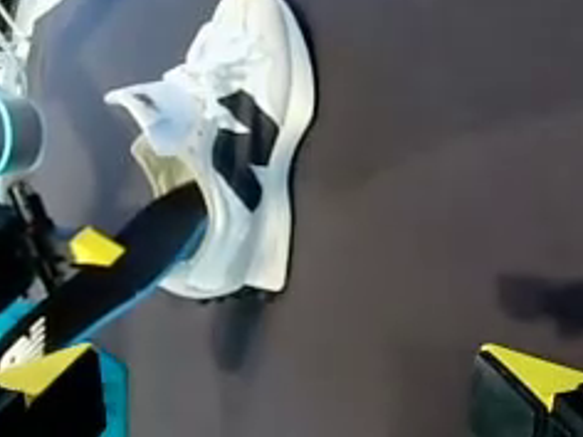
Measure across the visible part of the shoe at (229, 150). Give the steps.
True span ≈ 22.8 cm
Opposite edges: (195, 35), (271, 289)
Apparent span = √((271 − 195)² + (289 − 35)²) = 265 px
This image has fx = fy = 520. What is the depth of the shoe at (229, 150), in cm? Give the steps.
Depth = focal length × true span ÷ apparent span = 520 × 22.8 ÷ 265 = 44.7 cm
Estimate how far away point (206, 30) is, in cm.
44.8
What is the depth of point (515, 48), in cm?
32.8
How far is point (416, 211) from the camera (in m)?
0.37
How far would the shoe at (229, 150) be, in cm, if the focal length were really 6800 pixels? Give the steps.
Depth = focal length × true span ÷ apparent span = 6800 × 22.8 ÷ 265 = 585.1 cm
